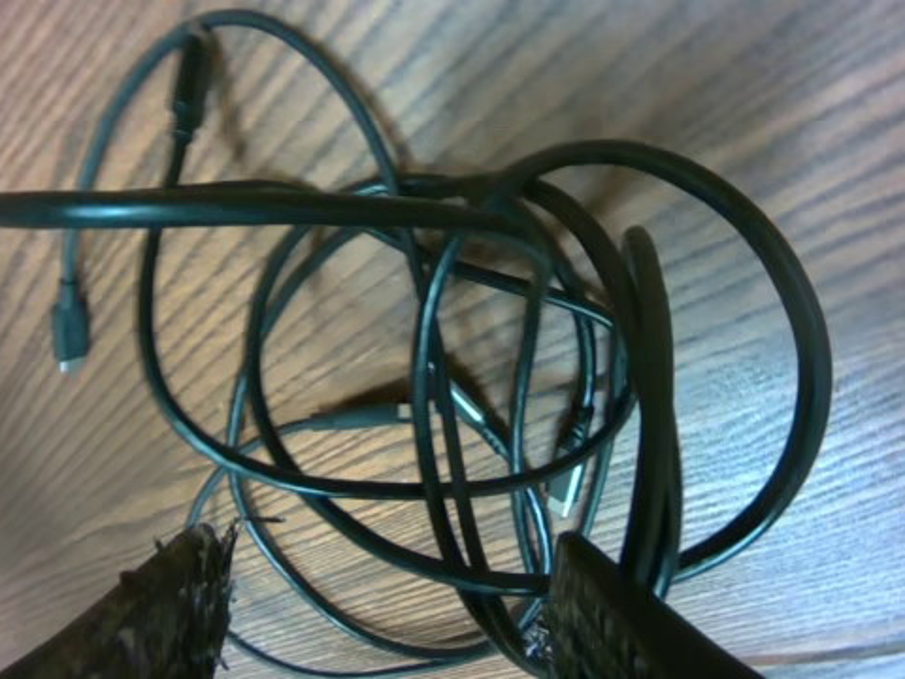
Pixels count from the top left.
- If you want to line up with the small plug at pixel (70, 312), is it a left or a right move?
= left
- Could you estimate how far the small plug at pixel (70, 312) is from the camera in m? Leave out the unit.
= 0.231
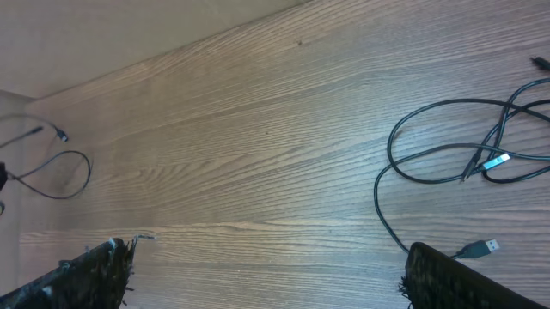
- If you want to line up with the small plug at pixel (479, 248), is it a left or a right move?
= right
- Could you estimate how far the small plug at pixel (479, 248) is from the camera in m? Leave out the unit.
= 0.354
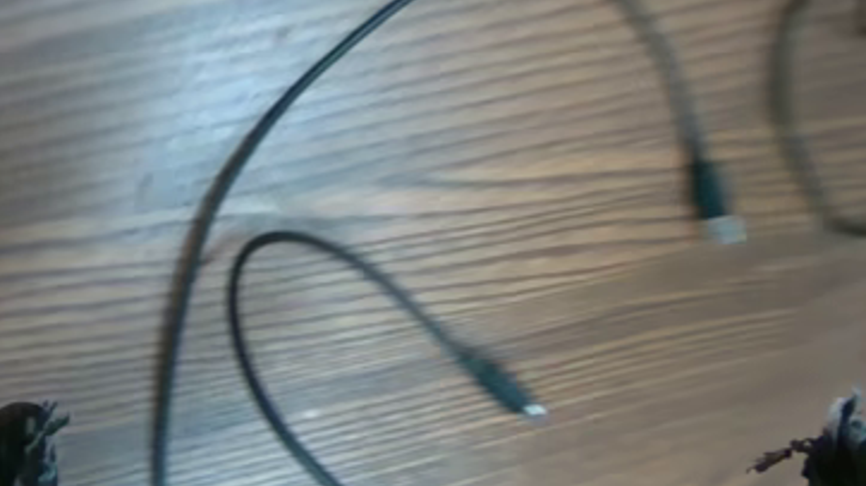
- If you want to line up with the small plug at pixel (709, 192), is it a left or a right move?
= right
- Could you estimate how far the small plug at pixel (709, 192) is from the camera in m? Leave out the unit.
= 0.366
